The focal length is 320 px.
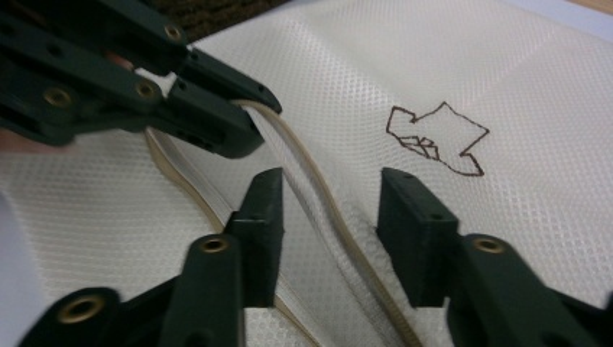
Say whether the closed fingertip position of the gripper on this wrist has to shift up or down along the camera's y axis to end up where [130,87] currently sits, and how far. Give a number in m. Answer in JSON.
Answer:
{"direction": "up", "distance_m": 0.033}

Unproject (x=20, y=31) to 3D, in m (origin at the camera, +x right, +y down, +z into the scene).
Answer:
(-0.076, -0.038, 0.084)

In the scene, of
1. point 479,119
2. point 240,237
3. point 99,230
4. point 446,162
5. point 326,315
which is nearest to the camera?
point 240,237

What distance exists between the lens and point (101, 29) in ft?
0.35

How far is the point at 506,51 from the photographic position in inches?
9.23

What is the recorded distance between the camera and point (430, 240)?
0.231ft

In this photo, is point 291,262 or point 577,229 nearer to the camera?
point 291,262

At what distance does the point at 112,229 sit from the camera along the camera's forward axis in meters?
0.14

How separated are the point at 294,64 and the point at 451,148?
0.12 meters

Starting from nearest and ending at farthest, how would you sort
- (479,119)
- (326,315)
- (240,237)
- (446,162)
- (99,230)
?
(240,237) → (326,315) → (99,230) → (446,162) → (479,119)

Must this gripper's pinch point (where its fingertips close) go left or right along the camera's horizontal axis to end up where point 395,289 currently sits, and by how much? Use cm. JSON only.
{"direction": "right", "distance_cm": 1.9}

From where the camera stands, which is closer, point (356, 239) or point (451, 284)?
point (451, 284)

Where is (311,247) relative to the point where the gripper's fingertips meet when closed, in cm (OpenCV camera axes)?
(-0.7, 2.3, 1.3)

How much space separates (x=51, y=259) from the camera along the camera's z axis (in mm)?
132

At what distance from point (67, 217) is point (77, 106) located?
0.09m

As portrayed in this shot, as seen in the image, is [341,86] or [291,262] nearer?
[291,262]

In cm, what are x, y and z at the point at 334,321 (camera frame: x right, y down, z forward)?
(0.9, 4.8, 10.2)

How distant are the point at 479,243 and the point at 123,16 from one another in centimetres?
12.3

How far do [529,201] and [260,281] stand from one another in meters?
0.15

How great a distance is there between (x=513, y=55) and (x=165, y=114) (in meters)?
0.25

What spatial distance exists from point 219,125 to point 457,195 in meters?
0.12

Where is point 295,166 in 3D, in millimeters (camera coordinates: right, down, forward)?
(-4, -2, 117)

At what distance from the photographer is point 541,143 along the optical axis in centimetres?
17.9

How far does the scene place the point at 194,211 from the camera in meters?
0.15

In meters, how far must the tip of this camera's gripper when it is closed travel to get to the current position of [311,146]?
0.07

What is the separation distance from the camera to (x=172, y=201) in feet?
0.51

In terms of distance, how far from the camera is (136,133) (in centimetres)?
17.5
